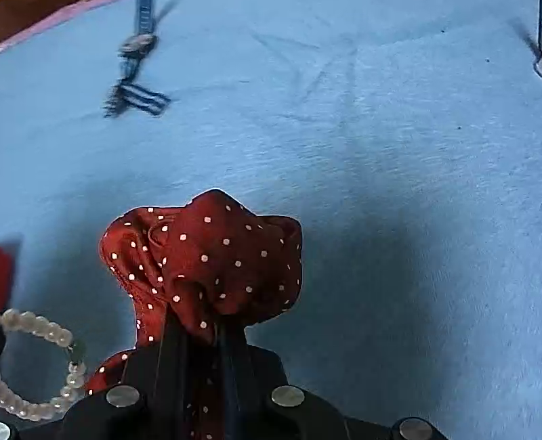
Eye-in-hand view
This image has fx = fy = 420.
What's the z-distance of point column 60, row 156 from the camera? Use millimeters.
=> 345
What's the z-distance of point column 323, row 99 from the camera? Use millimeters.
=> 300
What's the z-distance of point column 512, row 129 from the camera? Use millimeters.
=> 244
